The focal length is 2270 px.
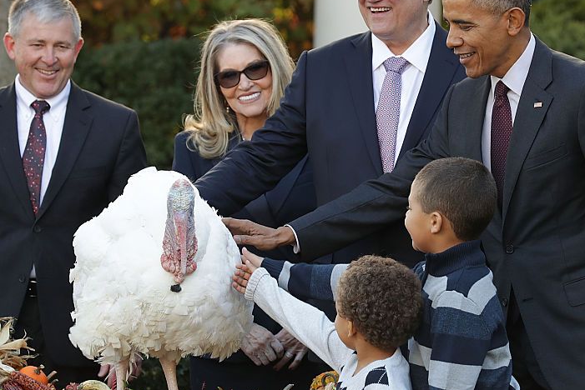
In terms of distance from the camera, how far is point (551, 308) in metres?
6.99

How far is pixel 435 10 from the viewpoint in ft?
50.1

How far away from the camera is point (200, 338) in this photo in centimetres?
679

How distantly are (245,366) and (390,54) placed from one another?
1347mm

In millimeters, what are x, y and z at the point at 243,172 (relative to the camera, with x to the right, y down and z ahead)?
(-178, -80, 8191)

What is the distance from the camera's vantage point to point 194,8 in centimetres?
1908

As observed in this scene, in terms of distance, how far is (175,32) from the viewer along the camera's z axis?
66.4 feet

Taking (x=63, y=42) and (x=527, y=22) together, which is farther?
(x=63, y=42)

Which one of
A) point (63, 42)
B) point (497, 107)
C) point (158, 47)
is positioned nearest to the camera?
point (497, 107)

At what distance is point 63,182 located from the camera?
852 centimetres

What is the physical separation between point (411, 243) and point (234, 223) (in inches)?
29.1

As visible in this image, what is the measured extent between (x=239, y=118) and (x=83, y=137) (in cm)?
91

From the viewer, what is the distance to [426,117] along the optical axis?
8012mm

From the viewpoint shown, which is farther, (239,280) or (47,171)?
(47,171)

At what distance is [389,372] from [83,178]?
8.67ft

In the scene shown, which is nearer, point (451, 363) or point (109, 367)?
point (451, 363)

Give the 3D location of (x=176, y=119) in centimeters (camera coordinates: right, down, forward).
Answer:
(-91, -59, 1775)

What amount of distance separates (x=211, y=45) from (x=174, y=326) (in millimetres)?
2759

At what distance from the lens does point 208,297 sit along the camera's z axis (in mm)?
6662

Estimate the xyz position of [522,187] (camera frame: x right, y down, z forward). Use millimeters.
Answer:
(705, -24, 6938)

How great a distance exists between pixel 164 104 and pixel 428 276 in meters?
11.3

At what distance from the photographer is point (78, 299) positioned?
23.1 feet

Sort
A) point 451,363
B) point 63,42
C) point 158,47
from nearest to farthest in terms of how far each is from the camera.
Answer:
point 451,363, point 63,42, point 158,47
